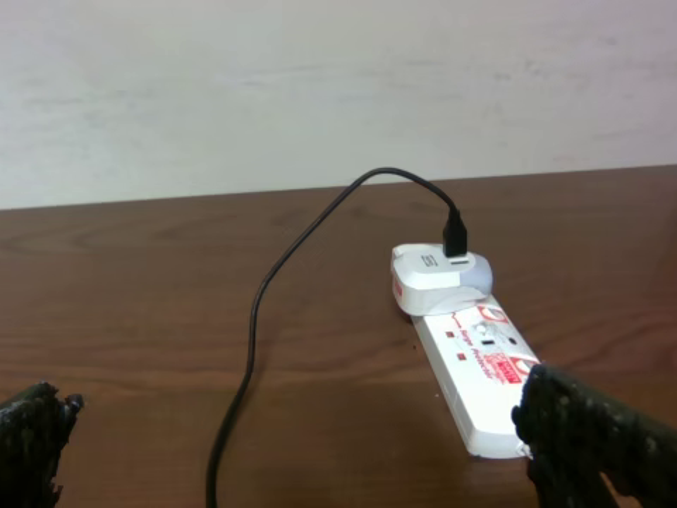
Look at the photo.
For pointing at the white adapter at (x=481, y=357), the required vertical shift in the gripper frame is down.
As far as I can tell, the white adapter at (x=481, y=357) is 30.4 centimeters from the camera.
